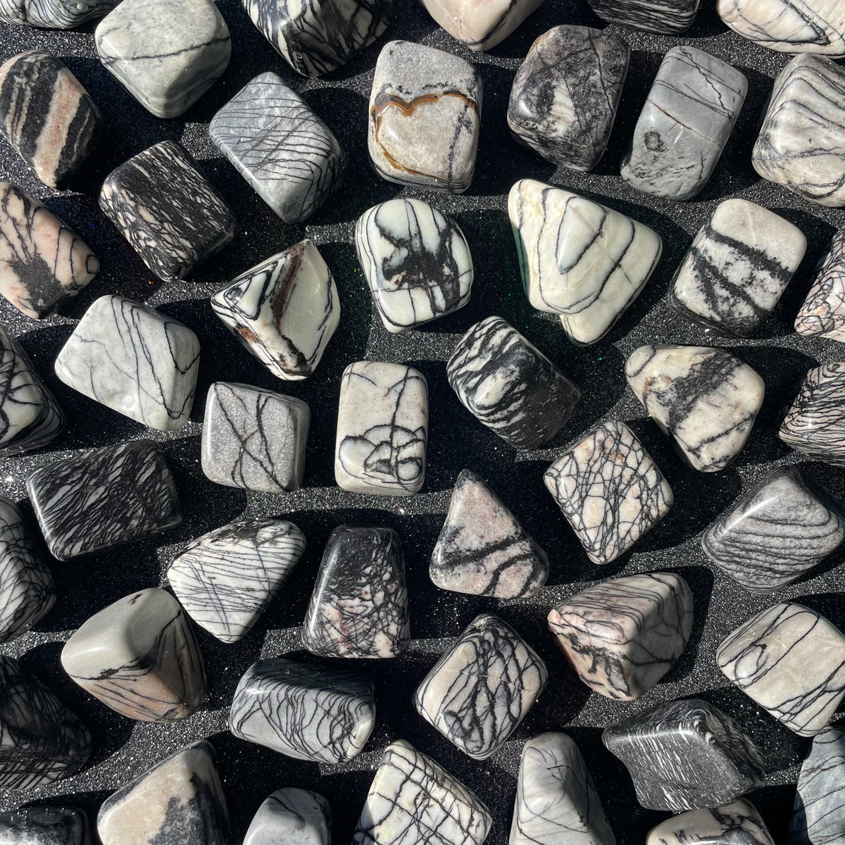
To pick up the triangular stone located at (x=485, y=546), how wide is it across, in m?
0.021
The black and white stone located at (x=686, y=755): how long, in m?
0.027
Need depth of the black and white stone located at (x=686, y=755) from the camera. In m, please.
0.139
